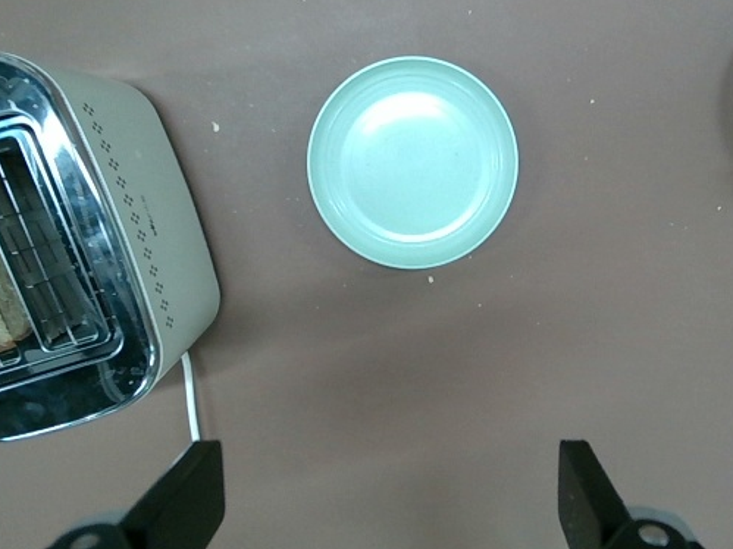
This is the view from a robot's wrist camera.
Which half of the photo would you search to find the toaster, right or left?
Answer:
Left
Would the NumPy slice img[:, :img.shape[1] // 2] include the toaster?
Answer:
Yes
